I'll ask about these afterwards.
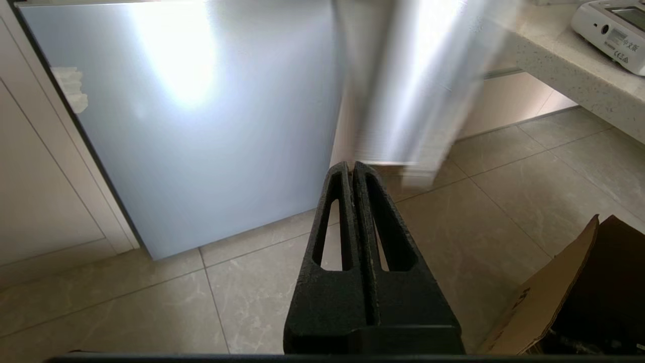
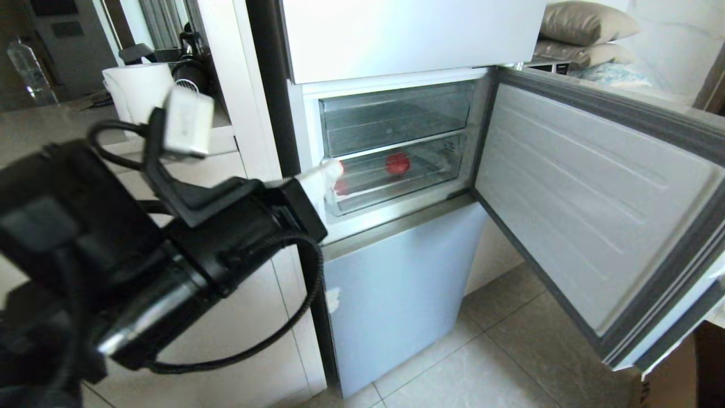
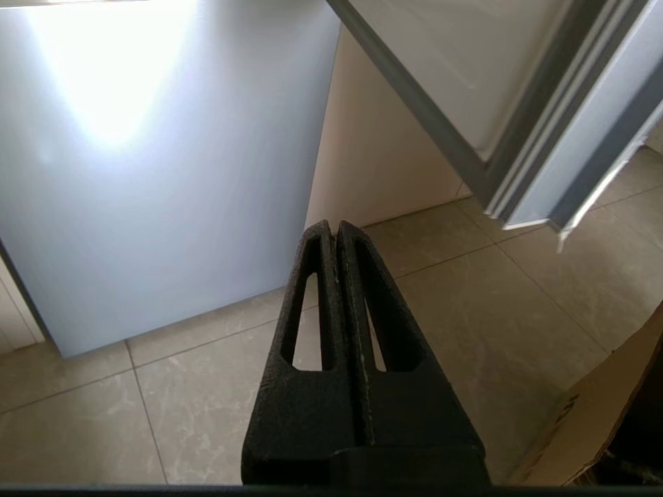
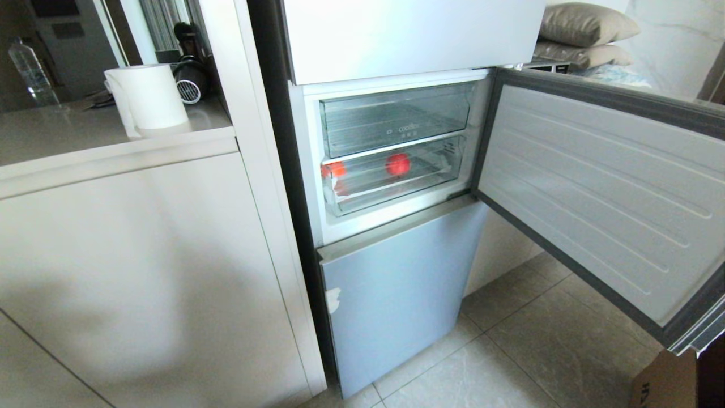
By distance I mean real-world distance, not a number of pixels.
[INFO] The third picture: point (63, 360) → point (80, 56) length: 75.2 cm
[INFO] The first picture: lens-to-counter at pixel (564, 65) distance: 46.3 cm
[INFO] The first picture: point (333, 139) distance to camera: 103.6 cm
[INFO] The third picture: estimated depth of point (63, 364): 102.1 cm
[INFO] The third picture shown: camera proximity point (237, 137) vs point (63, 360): point (237, 137)
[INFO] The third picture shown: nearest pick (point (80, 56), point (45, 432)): point (80, 56)
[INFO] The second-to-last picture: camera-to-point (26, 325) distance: 97.7 cm
